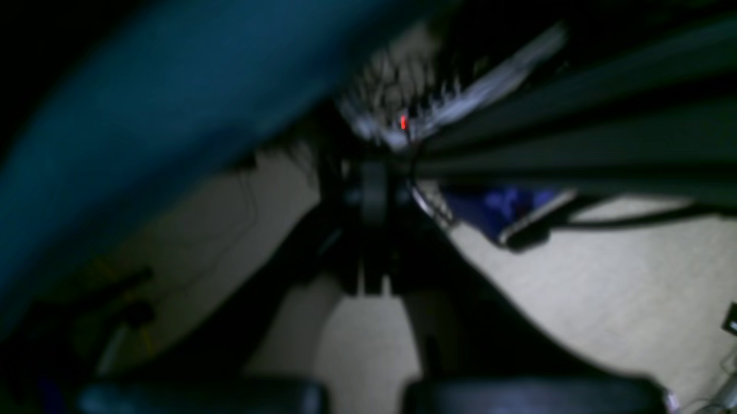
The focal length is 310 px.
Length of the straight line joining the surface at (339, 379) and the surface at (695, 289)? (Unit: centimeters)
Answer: 128.2 centimeters
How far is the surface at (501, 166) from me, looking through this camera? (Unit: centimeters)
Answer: 22.6 centimeters
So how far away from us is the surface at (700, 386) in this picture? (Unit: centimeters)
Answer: 114.6 centimeters
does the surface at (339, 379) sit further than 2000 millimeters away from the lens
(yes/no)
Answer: no
